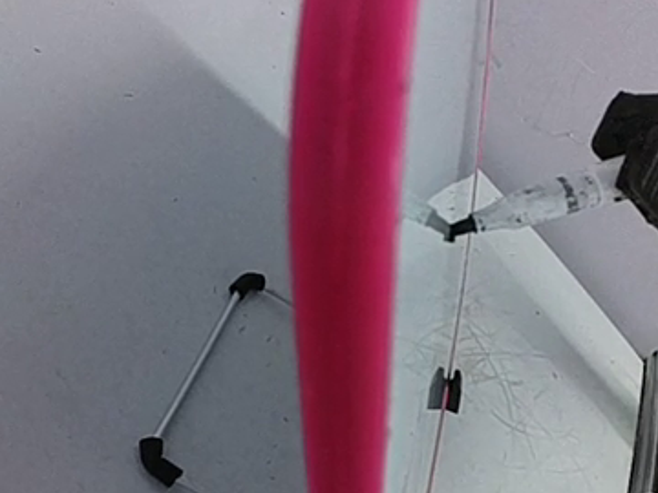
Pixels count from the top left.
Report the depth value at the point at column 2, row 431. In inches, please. 9.4 inches
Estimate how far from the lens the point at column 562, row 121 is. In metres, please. 0.730 metres
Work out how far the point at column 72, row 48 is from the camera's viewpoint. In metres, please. 0.438 metres
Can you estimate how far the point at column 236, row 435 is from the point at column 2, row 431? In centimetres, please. 12.3 centimetres
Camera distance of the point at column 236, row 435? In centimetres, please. 31.5 centimetres
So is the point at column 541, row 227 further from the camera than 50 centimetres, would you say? yep
